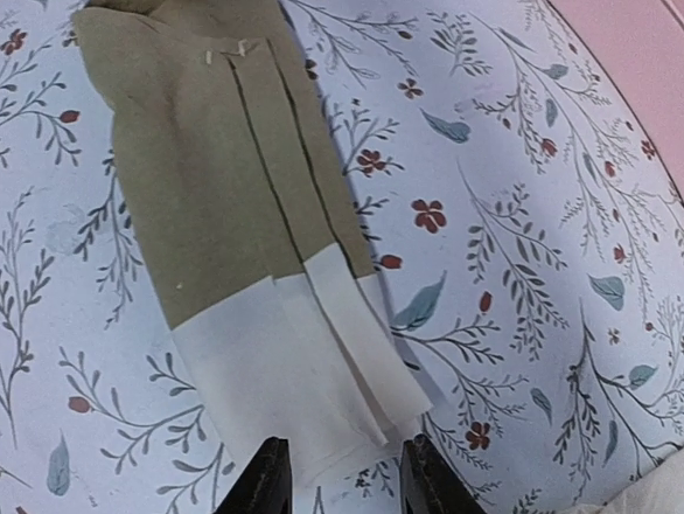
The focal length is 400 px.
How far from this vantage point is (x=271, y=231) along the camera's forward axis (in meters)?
0.16

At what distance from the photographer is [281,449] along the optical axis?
8.8 centimetres

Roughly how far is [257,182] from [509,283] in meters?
0.12

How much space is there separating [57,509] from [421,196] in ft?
0.73

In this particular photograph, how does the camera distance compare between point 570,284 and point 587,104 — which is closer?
point 570,284

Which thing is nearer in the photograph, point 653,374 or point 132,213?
point 132,213

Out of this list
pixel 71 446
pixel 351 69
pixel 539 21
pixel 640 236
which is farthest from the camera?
pixel 539 21

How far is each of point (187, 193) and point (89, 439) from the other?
112 millimetres

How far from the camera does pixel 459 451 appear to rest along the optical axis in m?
0.16

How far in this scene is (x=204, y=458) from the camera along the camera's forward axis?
0.457 feet

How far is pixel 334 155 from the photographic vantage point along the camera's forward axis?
166 millimetres

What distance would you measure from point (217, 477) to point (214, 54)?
187 millimetres

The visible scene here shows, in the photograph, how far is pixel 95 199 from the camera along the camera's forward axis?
0.15 m

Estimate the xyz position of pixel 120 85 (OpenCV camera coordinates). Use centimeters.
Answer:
(-9.5, -7.3, 14.2)

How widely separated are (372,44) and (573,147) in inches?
5.25

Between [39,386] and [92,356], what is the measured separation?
3.2 centimetres

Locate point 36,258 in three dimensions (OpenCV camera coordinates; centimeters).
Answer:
(-13.4, 0.1, 13.9)

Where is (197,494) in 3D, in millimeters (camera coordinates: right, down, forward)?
(-59, 97, 135)

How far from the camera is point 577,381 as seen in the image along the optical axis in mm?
177

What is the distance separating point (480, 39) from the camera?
0.21 m

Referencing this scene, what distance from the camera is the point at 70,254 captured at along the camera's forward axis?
143 millimetres

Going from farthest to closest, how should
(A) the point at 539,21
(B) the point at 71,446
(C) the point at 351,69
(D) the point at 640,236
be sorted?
(A) the point at 539,21 > (D) the point at 640,236 > (C) the point at 351,69 > (B) the point at 71,446

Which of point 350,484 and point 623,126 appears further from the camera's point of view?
point 623,126
